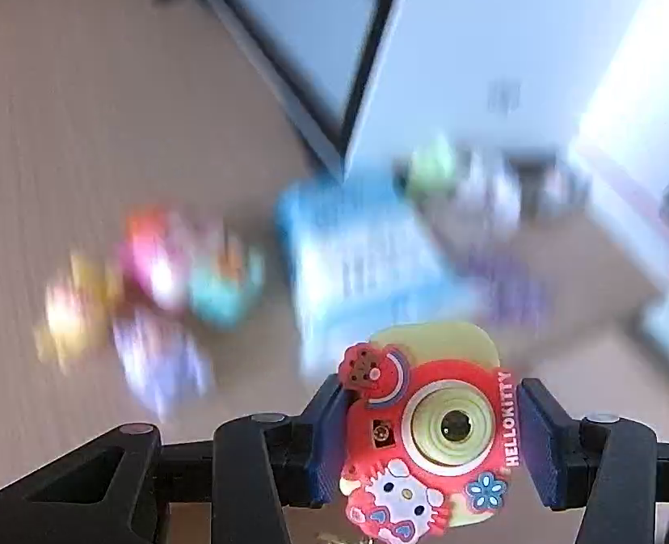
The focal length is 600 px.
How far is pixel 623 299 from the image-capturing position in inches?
16.08

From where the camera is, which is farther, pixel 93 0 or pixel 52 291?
pixel 93 0

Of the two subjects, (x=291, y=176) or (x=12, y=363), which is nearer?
(x=12, y=363)

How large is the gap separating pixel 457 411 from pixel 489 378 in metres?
0.010

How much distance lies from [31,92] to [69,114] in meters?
0.047

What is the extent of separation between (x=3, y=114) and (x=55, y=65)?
7.5cm

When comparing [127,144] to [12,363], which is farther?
[127,144]

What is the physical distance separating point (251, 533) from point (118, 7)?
570 mm

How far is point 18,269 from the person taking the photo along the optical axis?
30.6cm

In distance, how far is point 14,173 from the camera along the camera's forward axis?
355 mm

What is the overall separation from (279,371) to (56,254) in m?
0.144

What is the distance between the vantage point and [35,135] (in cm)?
38.3

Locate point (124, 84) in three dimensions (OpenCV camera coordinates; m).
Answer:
(-0.169, -0.144, 0.445)

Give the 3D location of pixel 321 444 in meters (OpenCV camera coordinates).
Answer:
(-0.003, 0.031, 0.108)

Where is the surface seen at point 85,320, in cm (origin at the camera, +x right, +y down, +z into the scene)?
(-12.9, 2.5, 29.4)

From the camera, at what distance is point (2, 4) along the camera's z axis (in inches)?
19.31

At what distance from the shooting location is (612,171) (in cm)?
46.0

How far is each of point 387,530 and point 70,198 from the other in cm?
29.8

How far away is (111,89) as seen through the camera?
436 mm

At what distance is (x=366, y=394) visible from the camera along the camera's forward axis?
0.138 meters

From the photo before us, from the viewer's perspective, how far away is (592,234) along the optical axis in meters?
0.426
